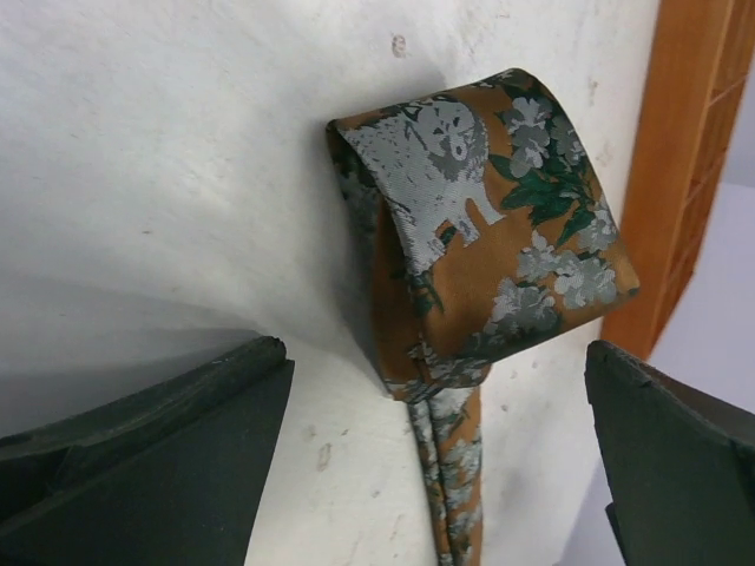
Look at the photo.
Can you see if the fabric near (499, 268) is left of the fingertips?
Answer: No.
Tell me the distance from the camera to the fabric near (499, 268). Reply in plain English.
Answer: Judging by eye, the fabric near (499, 268) is 14.7 centimetres from the camera.
